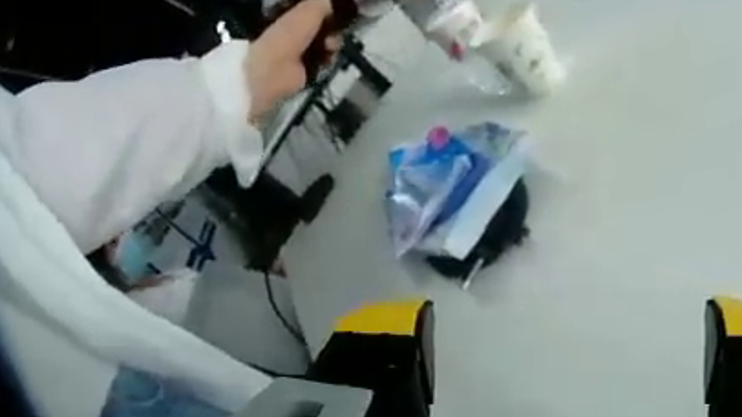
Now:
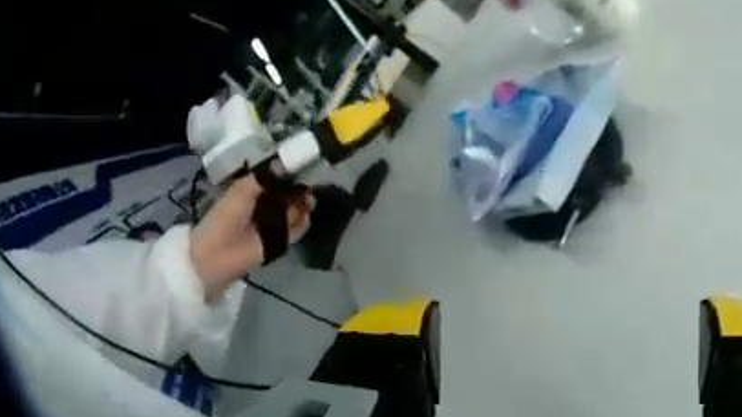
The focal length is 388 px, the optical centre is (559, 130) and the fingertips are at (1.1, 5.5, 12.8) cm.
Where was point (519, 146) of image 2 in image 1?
[439, 196]
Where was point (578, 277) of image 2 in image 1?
[483, 315]
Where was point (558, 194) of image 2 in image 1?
[464, 246]
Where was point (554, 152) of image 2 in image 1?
[465, 208]
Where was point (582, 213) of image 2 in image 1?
[484, 262]
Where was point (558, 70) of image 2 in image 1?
[484, 126]
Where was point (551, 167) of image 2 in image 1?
[461, 221]
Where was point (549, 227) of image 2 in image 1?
[459, 269]
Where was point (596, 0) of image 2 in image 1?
[526, 65]
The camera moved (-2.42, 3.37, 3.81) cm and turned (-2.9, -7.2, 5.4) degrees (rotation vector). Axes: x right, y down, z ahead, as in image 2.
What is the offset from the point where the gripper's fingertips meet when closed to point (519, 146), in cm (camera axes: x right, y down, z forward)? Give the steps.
Match in image 1: (439, 196)
Lens distortion: too large to triangulate
Depth by eye ≈ 26.3 cm
Right of the camera = (x - centre x) · depth / focal length = (519 - 559) · 26.3 / 388 = -2.7 cm
Down from the camera = (y - centre y) · depth / focal length = (146 - 130) · 26.3 / 388 = 1.1 cm
Offset = (right, down, depth) - fingertips = (-2.7, 1.1, 26.3) - (1.1, 5.5, 12.8) = (-3.8, -4.4, 13.5) cm
Between the fingers? no
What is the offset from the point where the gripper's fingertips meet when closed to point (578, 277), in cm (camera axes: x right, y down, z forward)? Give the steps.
Match in image 1: (483, 315)
Lens distortion: too large to triangulate
Depth by eye ≈ 21.7 cm
Right of the camera ≈ 1.1 cm
Down from the camera ≈ 8.6 cm
Offset = (right, down, depth) - fingertips = (1.1, 8.6, 21.7) - (1.1, 5.5, 12.8) = (0.0, 3.1, 8.9) cm
Between the fingers? no
